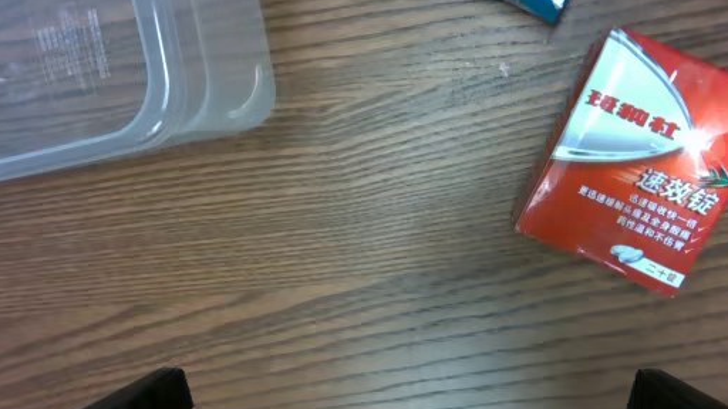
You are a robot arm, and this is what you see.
Which side of the gripper, from the camera's view, would an incorrect description put the red packet at pixel (667, 122) on, right or left?
Answer: Left.
Gust hitting the red packet at pixel (667, 122) on its outward-facing side: would it move right or left in the photo?
Answer: Left.
